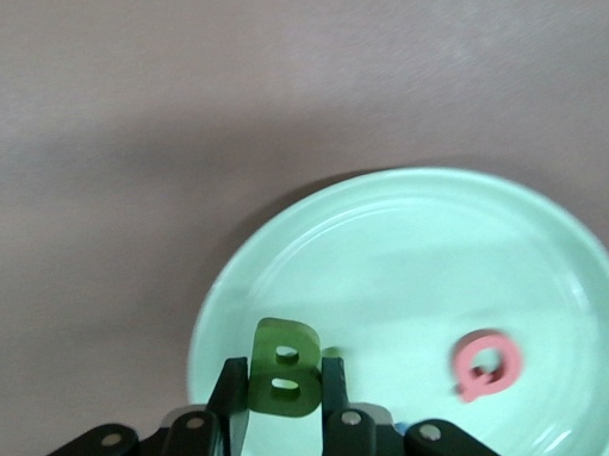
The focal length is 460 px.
Depth comparison between pixel (149, 369) and pixel (224, 110): which is farther?
Looks like pixel (149, 369).
Let me know the depth of the red letter near (484, 363).
The depth is 8.9 inches.
Distance of pixel (294, 198) from the lens?
It's 8.4 inches away.
In this picture, how far from the camera is pixel (136, 325)?
Roughly 9.1 inches.
What distance separates pixel (350, 207) from the camera?
Roughly 8.0 inches from the viewpoint.
Please estimate how far the red letter near (484, 363) lies from pixel (24, 120).
9.6 inches or so.
